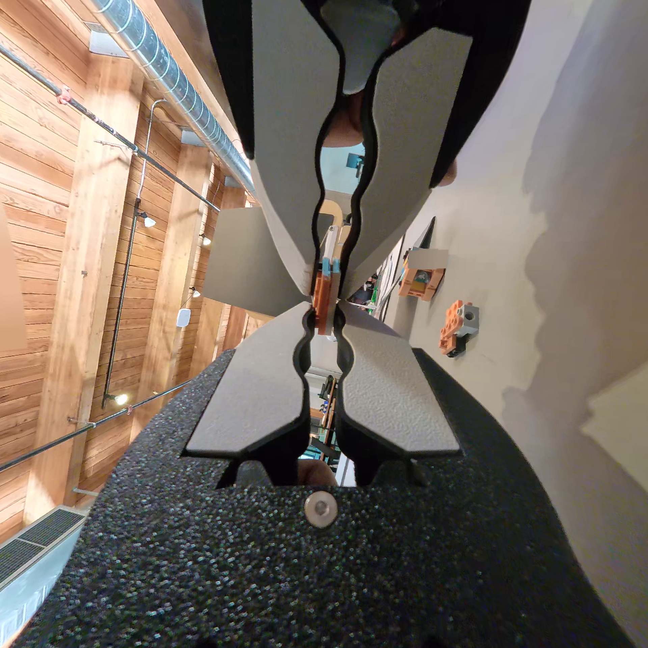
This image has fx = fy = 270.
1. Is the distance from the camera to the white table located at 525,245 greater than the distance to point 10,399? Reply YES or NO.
NO
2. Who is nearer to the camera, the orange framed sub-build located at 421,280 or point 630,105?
point 630,105
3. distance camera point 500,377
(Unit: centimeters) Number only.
13.7
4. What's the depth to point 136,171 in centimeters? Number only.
295.1
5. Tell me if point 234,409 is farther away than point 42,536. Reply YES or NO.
NO
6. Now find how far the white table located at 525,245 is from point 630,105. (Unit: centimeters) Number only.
5.8
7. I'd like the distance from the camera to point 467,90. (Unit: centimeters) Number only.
8.5
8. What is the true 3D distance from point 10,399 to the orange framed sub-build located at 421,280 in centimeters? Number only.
346.6
